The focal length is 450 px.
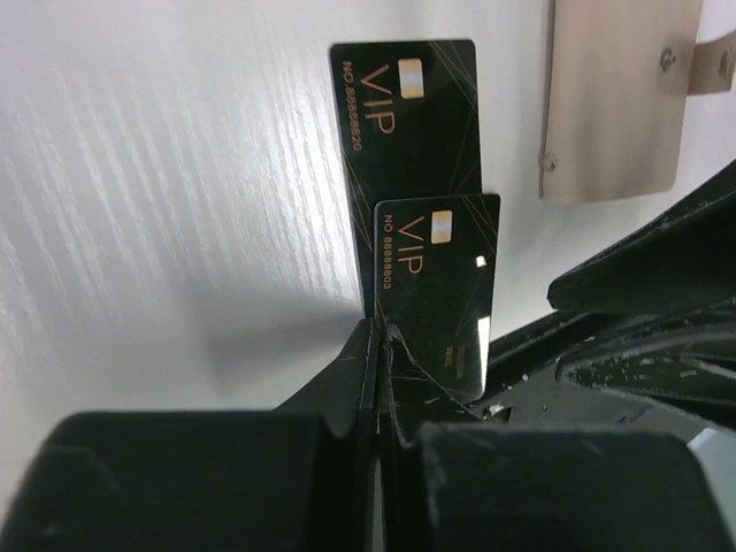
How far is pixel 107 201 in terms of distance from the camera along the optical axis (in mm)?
106

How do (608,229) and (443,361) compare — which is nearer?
(443,361)

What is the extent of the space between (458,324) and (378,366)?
7.5 centimetres

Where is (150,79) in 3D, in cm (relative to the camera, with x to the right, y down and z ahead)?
(-5.2, -4.6, 10.4)

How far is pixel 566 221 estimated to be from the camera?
0.624 feet

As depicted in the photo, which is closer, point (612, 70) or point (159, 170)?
point (159, 170)

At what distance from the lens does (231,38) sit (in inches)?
4.35

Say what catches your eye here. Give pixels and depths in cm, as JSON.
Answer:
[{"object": "counter", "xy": [174, 174], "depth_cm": 11.1}, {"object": "card holder", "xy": [616, 102], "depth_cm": 16.6}]

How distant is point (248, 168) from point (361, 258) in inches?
1.76

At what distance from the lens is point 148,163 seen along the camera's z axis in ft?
0.35

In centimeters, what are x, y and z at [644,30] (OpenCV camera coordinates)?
(9.9, -9.0, 16.3)

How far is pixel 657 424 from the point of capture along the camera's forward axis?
0.26m

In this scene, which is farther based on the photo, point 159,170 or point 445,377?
point 445,377

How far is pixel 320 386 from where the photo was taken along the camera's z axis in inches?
3.56

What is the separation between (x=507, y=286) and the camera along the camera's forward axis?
182 millimetres

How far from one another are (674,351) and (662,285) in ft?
0.13

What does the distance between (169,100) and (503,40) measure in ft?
0.36

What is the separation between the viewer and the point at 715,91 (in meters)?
0.18
